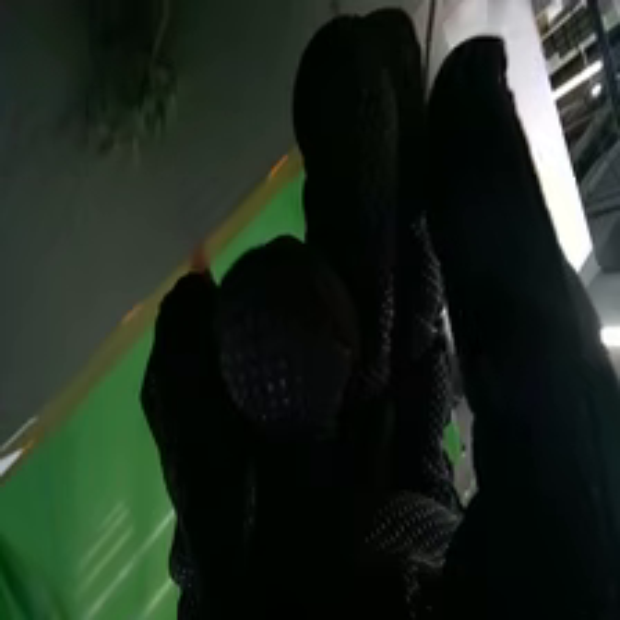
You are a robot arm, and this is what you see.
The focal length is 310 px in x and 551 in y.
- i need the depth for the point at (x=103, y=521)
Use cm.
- 108.8 cm.
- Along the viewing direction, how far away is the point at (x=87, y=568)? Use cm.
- 106.4 cm.
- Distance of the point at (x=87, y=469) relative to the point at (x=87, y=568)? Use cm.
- 19.0 cm.
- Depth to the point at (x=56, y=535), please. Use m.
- 1.037 m.
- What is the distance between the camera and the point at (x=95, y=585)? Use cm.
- 107.1 cm.
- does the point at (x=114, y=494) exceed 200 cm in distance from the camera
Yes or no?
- No.
